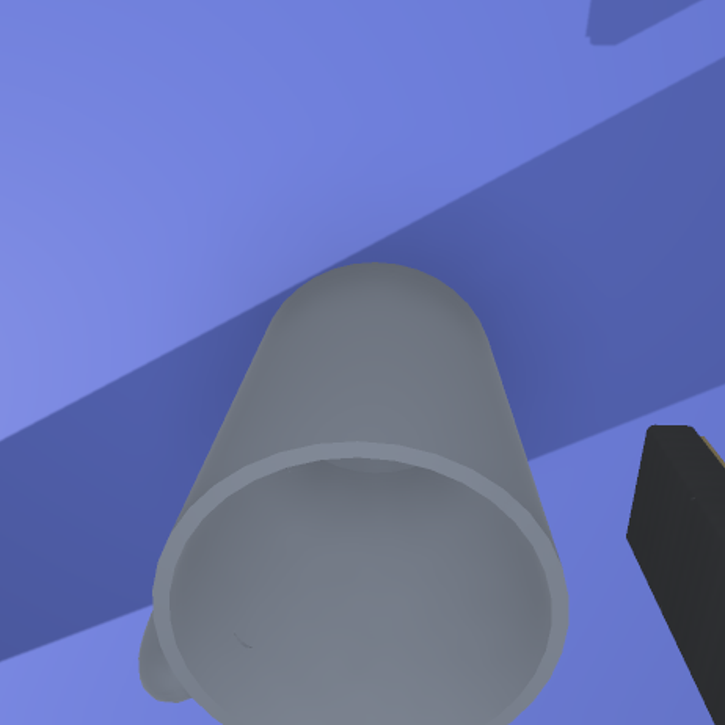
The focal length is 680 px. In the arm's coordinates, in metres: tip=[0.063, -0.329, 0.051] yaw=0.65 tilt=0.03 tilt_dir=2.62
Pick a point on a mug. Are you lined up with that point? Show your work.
Mug: at (361, 540)
Spot straight below the gripper: (347, 257)
Gap right in the picture ≈ 0.007 m
Gap up in the picture ≈ -0.072 m
Picture right, in the arm's axes = (cos(yaw), sin(yaw)) = (cos(0.65), sin(0.65)) = (0.796, 0.605)
Picture up, in the arm's axes = (-sin(yaw), cos(yaw)) = (-0.605, 0.796)
Move = gap right * picture right + gap up * picture up = 0.007 * (0.796, 0.605) + (-0.072) * (-0.605, 0.796) = (0.049, -0.053) m
New position = tip + move = (0.063, -0.329) + (0.049, -0.053) = (0.112, -0.382) m
Length of the move = sqrt(0.049^2 + (-0.053)^2) = 0.072 m
Lined up (within 0.02 m)? 0.072 >= 0.02, so no
